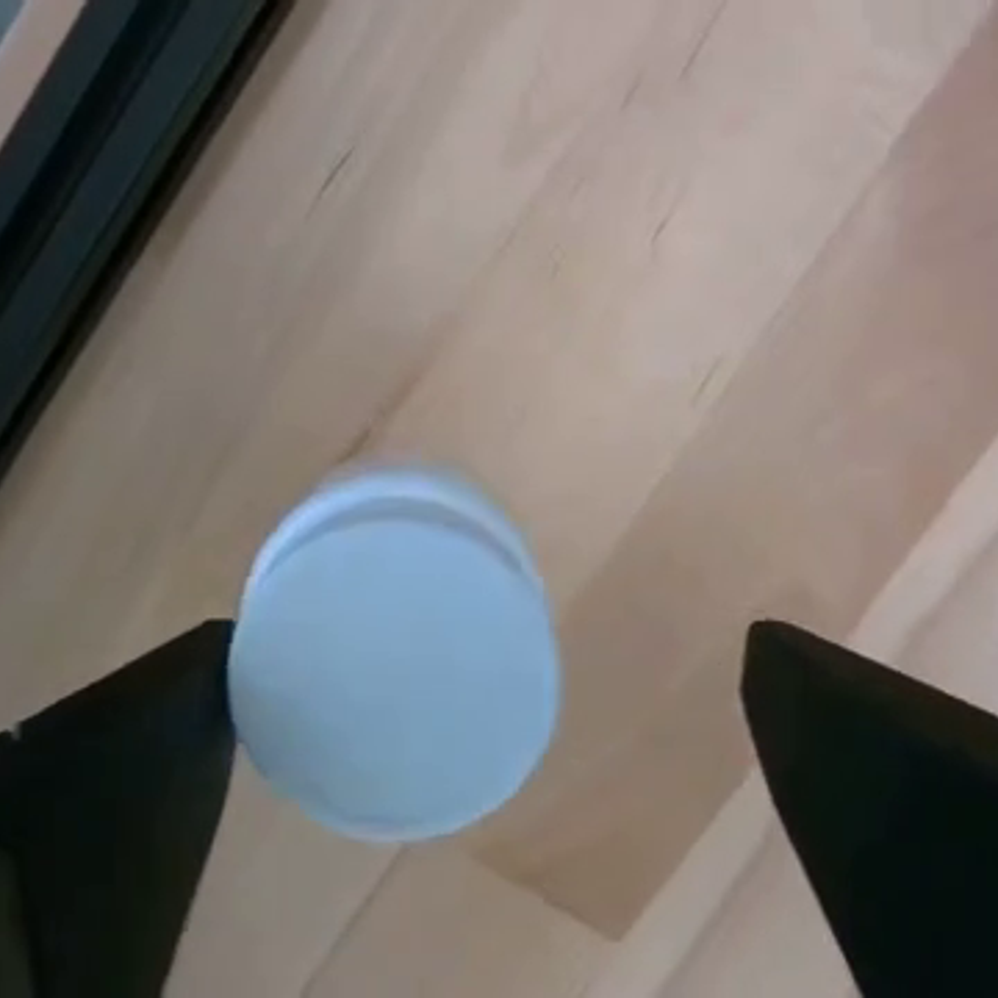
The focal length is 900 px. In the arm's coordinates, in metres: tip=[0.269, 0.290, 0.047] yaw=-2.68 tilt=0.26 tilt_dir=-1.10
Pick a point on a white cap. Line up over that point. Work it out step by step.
White cap: at (395, 647)
Going straight down, the gripper lands at: (500, 663)
Gap right in the picture ≈ -0.012 m
Gap up in the picture ≈ 0.006 m
Picture right, in the arm's axes = (cos(yaw), sin(yaw)) = (cos(-2.68), sin(-2.68)) = (-0.895, -0.445)
Picture up, in the arm's axes = (-sin(yaw), cos(yaw)) = (0.445, -0.895)
Move = gap right × picture right + gap up × picture up = -0.012 × (-0.895, -0.445) + 0.006 × (0.445, -0.895) = (0.013, 0.000) m
New position = tip + move = (0.269, 0.290) + (0.013, 0.000) = (0.282, 0.290) m
Length of the move = √(0.013² + 0.000²) = 0.013 m
Already lined up (within 0.02 m)? 0.013 < 0.02, so yes
